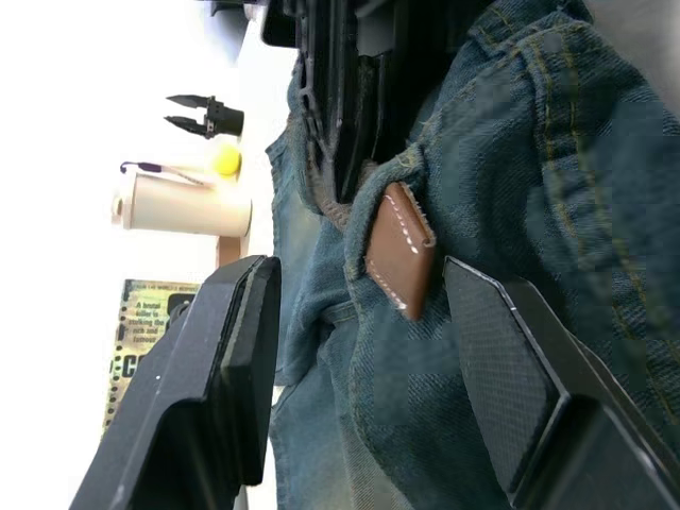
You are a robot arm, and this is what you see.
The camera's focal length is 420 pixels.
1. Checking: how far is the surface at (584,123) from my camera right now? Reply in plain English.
Close to 98 mm.
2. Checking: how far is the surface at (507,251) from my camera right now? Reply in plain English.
Somewhere near 103 mm.
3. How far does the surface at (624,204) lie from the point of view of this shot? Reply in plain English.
The surface at (624,204) sits about 91 mm away.
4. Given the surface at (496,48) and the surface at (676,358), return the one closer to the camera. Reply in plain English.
The surface at (676,358).
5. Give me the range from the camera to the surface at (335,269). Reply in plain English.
266 mm from the camera.
